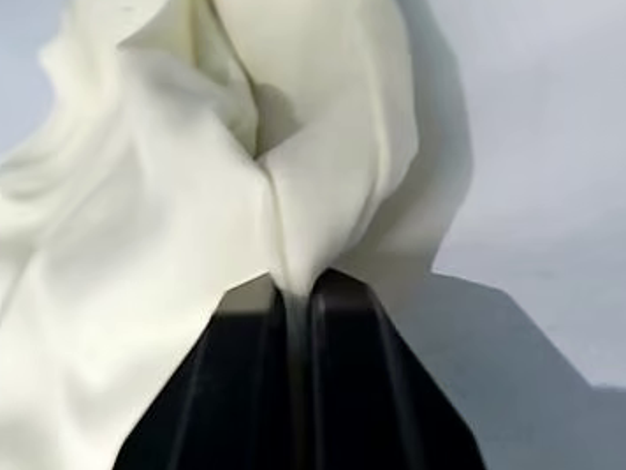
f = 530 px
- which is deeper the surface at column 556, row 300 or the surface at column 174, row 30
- the surface at column 174, row 30
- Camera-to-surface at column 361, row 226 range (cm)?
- 9.2 cm
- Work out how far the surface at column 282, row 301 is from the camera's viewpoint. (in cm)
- 7.6 cm
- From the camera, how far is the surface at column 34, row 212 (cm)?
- 21.2 cm
